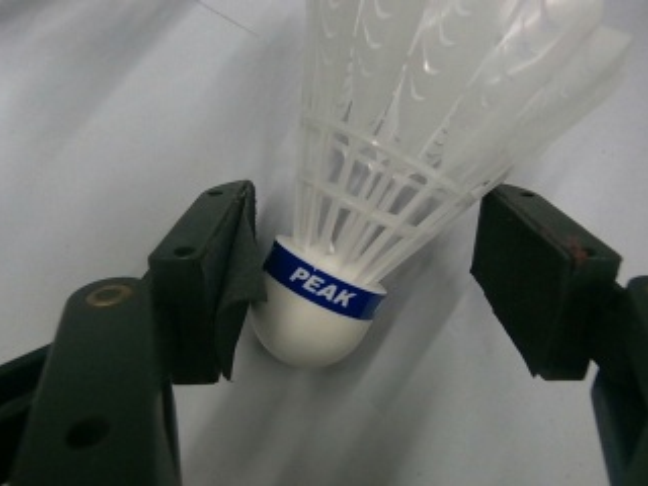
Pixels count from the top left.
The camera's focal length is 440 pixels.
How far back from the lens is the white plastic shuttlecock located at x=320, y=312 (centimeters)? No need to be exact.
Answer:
Approximately 10 cm.
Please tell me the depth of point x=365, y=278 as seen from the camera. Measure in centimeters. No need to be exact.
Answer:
Approximately 10 cm.
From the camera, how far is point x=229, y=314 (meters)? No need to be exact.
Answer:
Approximately 0.09 m.
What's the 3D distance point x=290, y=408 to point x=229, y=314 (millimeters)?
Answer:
Approximately 48 mm.
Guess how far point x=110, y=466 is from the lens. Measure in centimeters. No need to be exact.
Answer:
Approximately 5 cm.
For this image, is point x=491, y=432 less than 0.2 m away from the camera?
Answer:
Yes.
